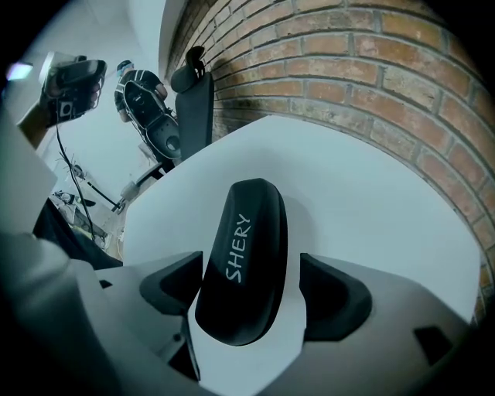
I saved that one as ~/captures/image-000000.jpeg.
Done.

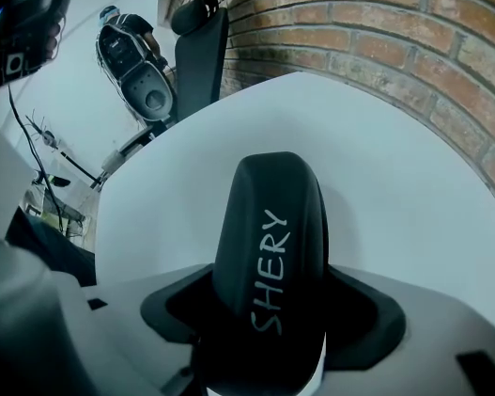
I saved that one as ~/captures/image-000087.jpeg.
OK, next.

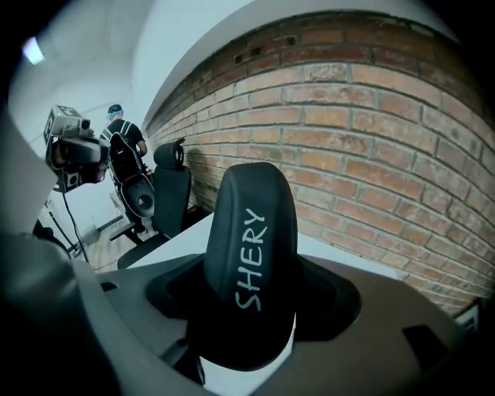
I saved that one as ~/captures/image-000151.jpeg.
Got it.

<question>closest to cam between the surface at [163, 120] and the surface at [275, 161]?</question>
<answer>surface at [275, 161]</answer>
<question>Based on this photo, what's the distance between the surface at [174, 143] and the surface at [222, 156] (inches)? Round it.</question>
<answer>10</answer>
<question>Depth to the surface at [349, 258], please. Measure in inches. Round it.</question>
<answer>12</answer>
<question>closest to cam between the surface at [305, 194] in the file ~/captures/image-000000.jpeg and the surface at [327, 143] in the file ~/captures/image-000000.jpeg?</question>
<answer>surface at [305, 194] in the file ~/captures/image-000000.jpeg</answer>
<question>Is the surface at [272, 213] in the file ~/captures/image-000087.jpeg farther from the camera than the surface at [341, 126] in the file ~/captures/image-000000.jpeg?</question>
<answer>nope</answer>
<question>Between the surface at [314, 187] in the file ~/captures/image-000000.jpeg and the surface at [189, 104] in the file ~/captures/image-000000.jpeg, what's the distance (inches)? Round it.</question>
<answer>26</answer>
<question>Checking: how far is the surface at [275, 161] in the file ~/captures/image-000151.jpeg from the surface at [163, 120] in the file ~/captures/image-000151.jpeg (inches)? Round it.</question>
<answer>48</answer>
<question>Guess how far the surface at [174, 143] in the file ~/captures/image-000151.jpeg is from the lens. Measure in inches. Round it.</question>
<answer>20</answer>
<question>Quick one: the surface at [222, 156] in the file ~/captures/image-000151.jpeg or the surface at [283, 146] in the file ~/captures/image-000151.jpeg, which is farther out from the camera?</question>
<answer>surface at [222, 156] in the file ~/captures/image-000151.jpeg</answer>
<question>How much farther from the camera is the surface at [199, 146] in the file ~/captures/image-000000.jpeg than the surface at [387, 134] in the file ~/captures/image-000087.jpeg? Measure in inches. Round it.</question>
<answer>14</answer>
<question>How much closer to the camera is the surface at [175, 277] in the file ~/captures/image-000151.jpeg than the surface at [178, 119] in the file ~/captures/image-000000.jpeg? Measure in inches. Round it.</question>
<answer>22</answer>
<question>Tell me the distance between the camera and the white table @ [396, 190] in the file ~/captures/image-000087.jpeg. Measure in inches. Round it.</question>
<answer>4</answer>
